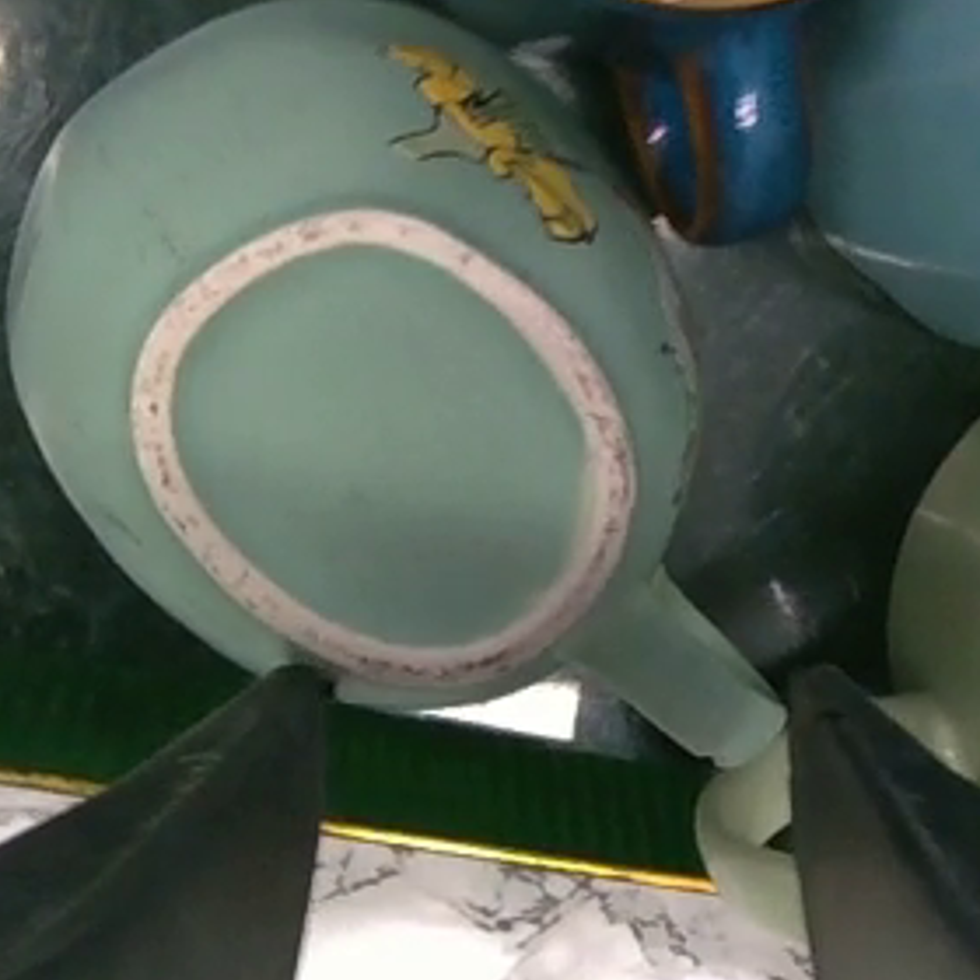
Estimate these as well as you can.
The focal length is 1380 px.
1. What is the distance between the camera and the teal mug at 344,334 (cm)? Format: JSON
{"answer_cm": 12}
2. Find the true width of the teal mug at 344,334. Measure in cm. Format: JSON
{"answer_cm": 7}
